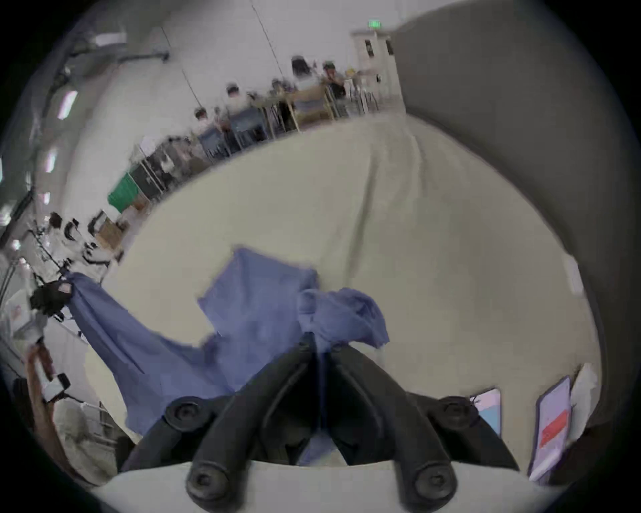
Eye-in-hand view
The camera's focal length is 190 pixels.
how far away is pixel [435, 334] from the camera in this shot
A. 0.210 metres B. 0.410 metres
A

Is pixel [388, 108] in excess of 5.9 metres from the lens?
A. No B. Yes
A

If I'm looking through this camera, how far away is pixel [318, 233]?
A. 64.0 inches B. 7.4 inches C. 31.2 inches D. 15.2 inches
D

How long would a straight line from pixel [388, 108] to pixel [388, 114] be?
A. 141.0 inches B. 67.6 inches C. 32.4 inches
A

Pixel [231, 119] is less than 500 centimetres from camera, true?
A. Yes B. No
A

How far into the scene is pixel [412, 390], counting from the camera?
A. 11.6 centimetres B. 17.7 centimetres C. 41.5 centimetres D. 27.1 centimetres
B

